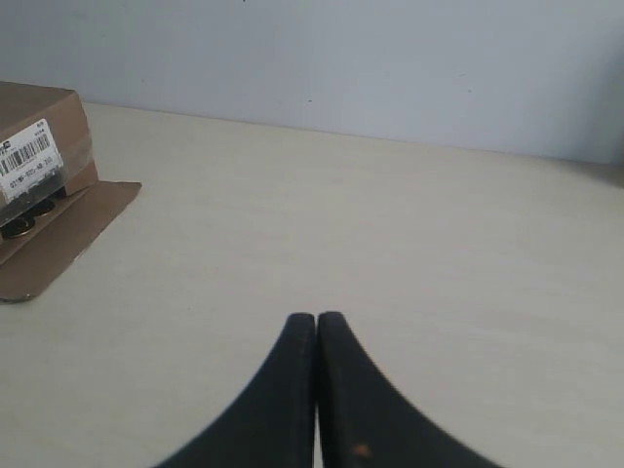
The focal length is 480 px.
Compute the depth of the spot at pixel (460, 243) in camera coordinates.
A) 8.7 inches
B) 17.9 inches
B
Camera-to-spot at pixel (88, 63) range?
A) 54.8 inches
B) 115.8 inches
C) 25.9 inches
C
I need to know which is nearer the camera, the spot at pixel (33, 63) or the spot at pixel (18, 331).
A) the spot at pixel (18, 331)
B) the spot at pixel (33, 63)
A
